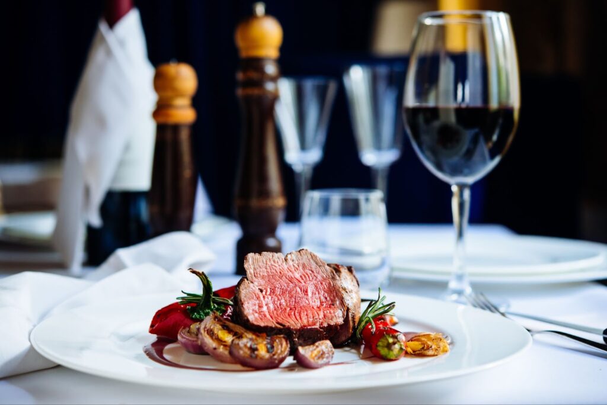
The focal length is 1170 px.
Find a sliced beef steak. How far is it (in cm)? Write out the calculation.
Pixel: (297, 298)
Edges: (236, 286), (359, 308)
Apparent size = √((359 − 236)² + (308 − 286)²) = 125 px
Real size ≈ 8.0 cm
Distance = focal length × real size ÷ apparent size = 1170 × 8.0 ÷ 125 = 74.9 cm
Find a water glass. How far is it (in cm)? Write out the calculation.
Pixel: (348, 231)
Edges: (312, 191), (387, 279)
Apparent size = √((387 − 312)² + (279 − 191)²) = 116 px
Real size ≈ 9.1 cm
Distance = focal length × real size ÷ apparent size = 1170 × 9.1 ÷ 116 = 91.8 cm
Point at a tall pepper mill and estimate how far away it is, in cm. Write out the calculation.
Pixel: (173, 150)
Edges: (171, 231), (175, 62)
Apparent size = √((175 − 171)² + (231 − 62)²) = 169 px
Real size ≈ 15.1 cm
Distance = focal length × real size ÷ apparent size = 1170 × 15.1 ÷ 169 = 104.5 cm
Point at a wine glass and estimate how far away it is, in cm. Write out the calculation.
Pixel: (461, 107)
Edges: (456, 301), (463, 13)
Apparent size = √((463 − 456)² + (301 − 13)²) = 288 px
Real size ≈ 23.1 cm
Distance = focal length × real size ÷ apparent size = 1170 × 23.1 ÷ 288 = 93.8 cm
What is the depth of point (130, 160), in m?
1.086
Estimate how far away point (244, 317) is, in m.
0.725
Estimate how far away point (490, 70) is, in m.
0.922
